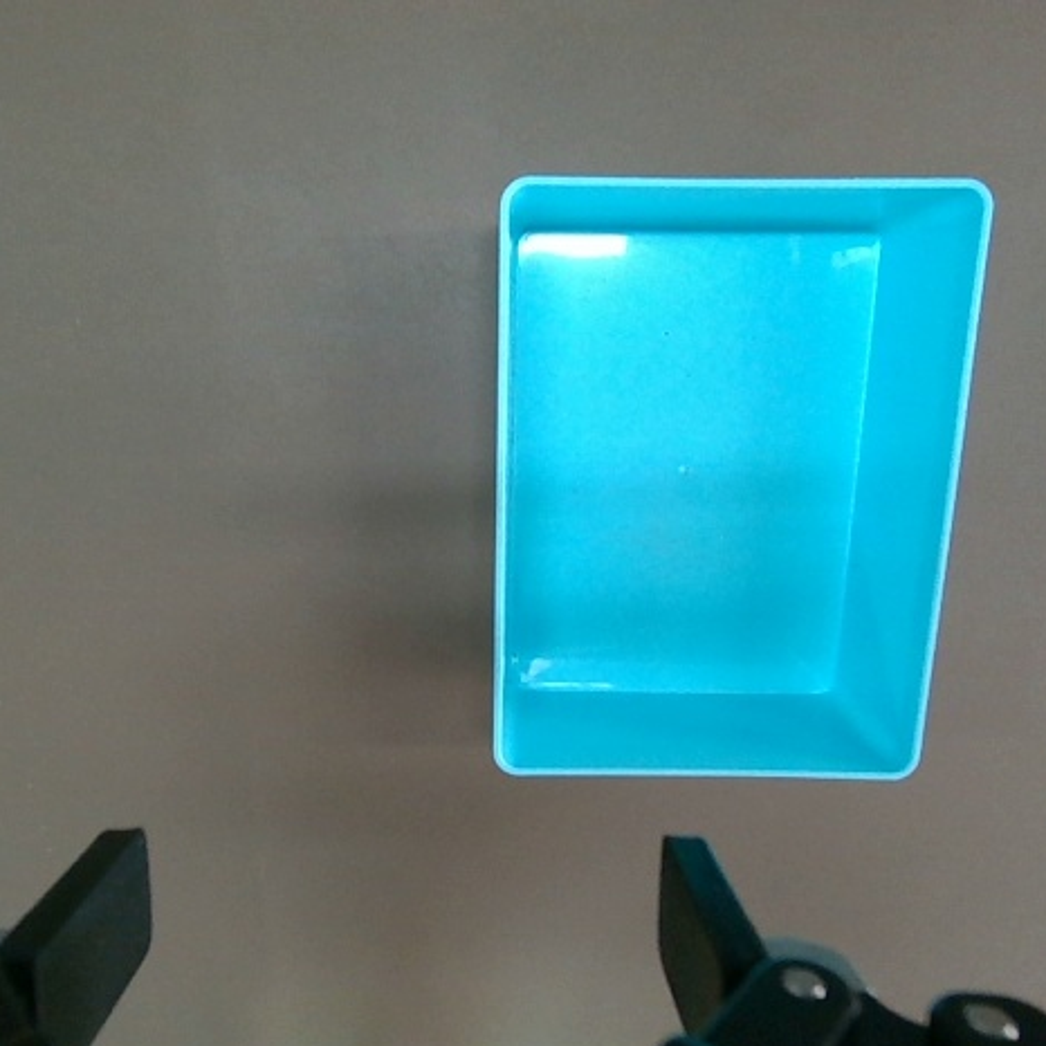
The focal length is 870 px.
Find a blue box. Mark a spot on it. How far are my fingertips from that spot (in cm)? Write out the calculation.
Where the fingertips would meet: pixel (413, 858), depth ~ 16.4 cm
Blue box: pixel (737, 358), depth ~ 53.2 cm
Forward = object depth - fingertip depth = 53.2 - 16.4 = 36.8 cm
Right of the fingertips ~ 17.5 cm
Down from the fingertips ~ -17.3 cm
Straight-line distance = sqrt(forward**2 + right**2 + down**2) = sqrt(36.8**2 + 17.5**2 + (-17.3)**2) = 44.3 cm
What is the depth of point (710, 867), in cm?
13.4
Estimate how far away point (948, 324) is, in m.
0.440
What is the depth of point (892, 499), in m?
0.501
